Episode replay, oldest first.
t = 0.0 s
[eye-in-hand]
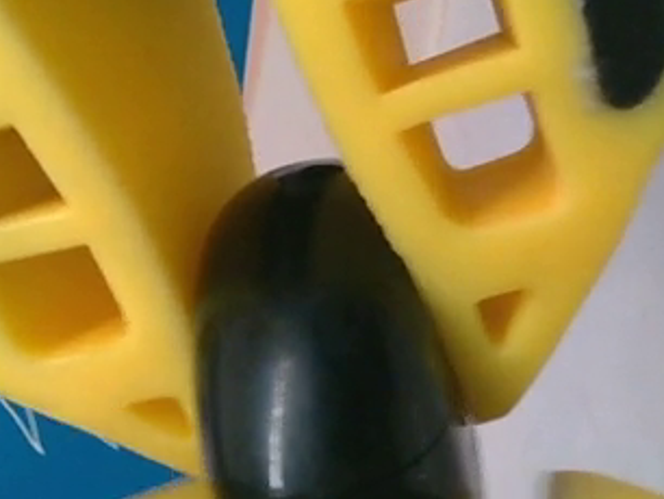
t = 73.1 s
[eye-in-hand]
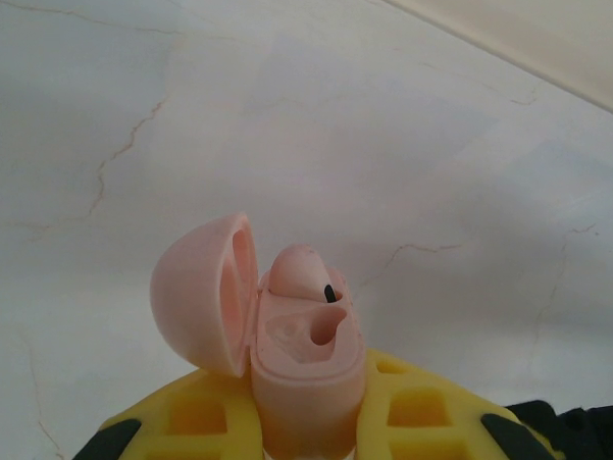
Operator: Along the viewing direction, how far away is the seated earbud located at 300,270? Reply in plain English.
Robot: It's 3 inches away.
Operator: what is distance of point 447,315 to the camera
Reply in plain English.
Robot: Close to 13 inches.
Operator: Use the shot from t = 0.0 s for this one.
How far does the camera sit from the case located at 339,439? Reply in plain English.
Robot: Roughly 3 inches from the viewpoint.
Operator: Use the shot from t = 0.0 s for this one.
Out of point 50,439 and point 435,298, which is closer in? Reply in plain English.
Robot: Point 435,298, it seems.
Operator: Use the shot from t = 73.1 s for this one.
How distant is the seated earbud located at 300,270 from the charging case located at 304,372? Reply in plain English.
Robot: Looks like 1 inch.
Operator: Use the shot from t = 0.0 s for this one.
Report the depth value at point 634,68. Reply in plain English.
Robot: Close to 2 inches.
